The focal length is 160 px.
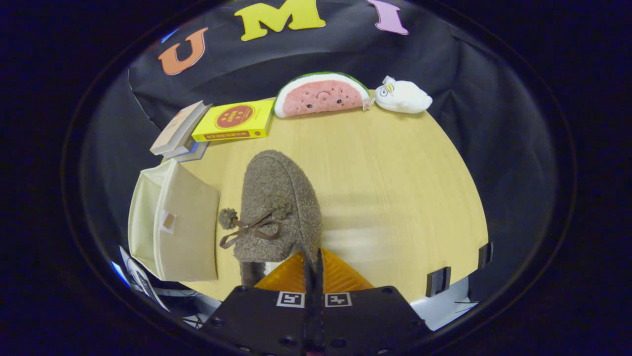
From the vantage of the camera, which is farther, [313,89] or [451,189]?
[313,89]

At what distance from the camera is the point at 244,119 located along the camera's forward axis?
16.64 inches

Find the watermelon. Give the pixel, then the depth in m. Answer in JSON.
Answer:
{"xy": [321, 95], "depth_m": 0.398}

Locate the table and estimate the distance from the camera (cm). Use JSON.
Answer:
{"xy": [395, 168], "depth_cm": 34.9}

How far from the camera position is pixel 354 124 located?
1.455 ft

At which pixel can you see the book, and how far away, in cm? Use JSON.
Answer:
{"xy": [234, 121], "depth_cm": 41.7}

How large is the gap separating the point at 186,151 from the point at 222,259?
41.2cm

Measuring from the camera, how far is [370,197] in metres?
0.314

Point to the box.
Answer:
[173, 222]

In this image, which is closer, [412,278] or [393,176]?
[412,278]

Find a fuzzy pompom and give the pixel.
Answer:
(227, 218)

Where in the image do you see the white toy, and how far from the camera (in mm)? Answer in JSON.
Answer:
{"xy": [402, 97], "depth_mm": 379}

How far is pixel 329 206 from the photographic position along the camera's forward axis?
310mm

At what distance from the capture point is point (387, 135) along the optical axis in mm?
412

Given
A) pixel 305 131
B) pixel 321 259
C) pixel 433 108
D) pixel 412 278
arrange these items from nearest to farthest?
1. pixel 321 259
2. pixel 412 278
3. pixel 305 131
4. pixel 433 108

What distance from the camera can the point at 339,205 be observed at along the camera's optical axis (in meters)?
0.310

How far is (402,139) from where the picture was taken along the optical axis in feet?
1.318

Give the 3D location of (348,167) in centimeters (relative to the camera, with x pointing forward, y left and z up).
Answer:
(36.0, -6.3, 3.6)

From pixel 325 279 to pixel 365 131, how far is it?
17.08 inches

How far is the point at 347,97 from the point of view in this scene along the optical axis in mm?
411

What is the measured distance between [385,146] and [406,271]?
0.344 m

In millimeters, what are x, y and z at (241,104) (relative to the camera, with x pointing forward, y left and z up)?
(470, 294, 324)

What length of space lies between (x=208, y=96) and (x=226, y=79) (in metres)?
0.152
